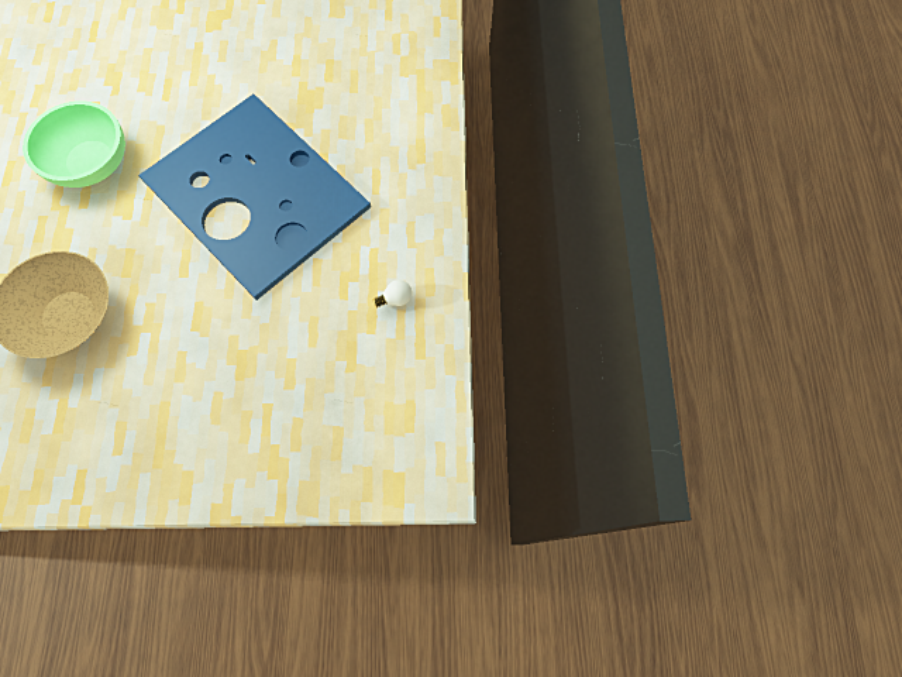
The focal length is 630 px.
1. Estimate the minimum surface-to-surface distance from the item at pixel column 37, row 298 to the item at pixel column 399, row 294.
25.1 centimeters.
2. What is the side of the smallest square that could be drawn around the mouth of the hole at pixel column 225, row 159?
1.4 centimeters.
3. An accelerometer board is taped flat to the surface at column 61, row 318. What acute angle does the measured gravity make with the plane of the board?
90 deg.
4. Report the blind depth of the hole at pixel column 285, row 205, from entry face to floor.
0.4 centimeters.
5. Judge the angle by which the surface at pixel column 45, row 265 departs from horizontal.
51 deg.
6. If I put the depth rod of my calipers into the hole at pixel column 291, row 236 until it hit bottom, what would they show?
0.5 centimeters.
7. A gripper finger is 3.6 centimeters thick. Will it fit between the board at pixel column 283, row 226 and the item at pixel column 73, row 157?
No.
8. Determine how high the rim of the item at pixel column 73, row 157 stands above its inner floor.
3.4 centimeters.
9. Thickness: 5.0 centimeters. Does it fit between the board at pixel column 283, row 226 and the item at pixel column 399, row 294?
Yes.
